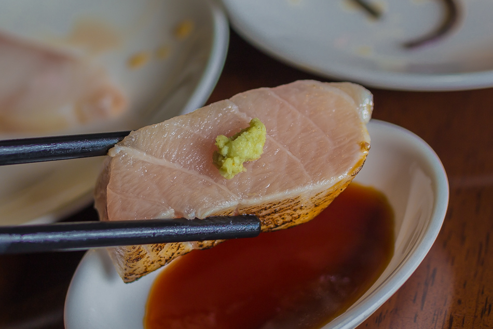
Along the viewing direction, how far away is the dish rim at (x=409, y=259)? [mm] around 137 mm
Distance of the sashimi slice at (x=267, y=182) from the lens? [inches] around 6 in
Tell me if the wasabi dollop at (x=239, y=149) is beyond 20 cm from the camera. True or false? false
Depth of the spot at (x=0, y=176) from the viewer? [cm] around 19 cm
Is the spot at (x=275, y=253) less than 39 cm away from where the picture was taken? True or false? true
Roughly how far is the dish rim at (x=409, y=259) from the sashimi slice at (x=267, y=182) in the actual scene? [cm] around 4 cm
